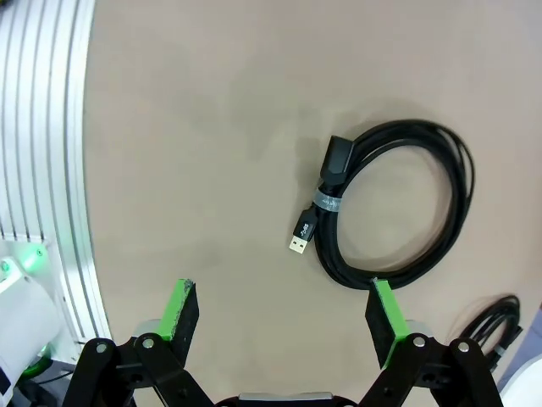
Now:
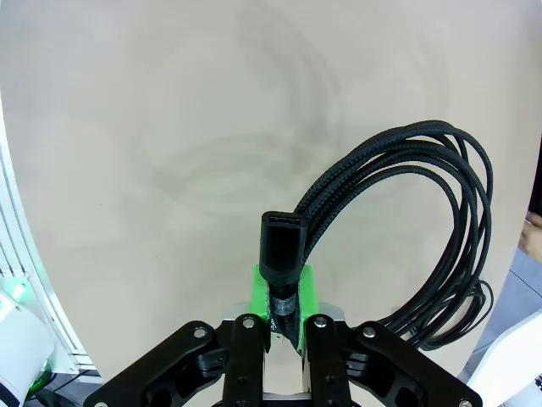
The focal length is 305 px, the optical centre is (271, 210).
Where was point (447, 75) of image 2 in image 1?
[522, 88]
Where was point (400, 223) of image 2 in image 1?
[477, 222]
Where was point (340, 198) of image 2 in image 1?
moved
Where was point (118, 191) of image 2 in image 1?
[213, 134]
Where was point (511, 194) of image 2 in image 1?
out of view
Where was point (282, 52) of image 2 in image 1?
[402, 31]
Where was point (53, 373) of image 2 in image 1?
[51, 360]
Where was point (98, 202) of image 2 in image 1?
[185, 144]
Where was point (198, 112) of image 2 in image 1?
[320, 67]
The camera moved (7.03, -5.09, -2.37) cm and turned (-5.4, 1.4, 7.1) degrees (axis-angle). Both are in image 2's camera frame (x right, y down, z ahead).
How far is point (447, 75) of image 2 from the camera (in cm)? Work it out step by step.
In image 1: (522, 88)
Lens distortion: too large to triangulate
Depth ≈ 23.2 cm
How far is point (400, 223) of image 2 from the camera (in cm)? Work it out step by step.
In image 1: (477, 222)
Lens distortion: too large to triangulate
Depth ≈ 28.5 cm
